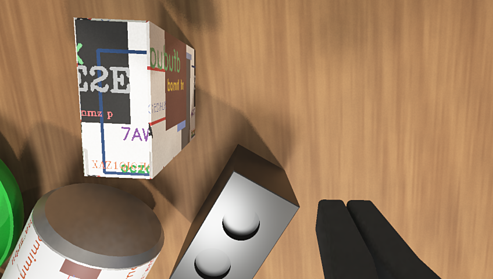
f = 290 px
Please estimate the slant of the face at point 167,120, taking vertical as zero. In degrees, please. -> 0°
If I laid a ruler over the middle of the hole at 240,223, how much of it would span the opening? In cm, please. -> 1.9 cm
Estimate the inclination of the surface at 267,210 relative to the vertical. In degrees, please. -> 90°
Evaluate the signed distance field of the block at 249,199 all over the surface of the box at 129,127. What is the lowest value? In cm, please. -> 2.8 cm
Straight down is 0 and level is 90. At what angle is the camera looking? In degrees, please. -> 11°
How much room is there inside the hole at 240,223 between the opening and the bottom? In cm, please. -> 0.5 cm
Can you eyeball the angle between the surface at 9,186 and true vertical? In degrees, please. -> 7°
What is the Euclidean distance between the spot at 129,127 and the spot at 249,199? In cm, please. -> 6.6 cm
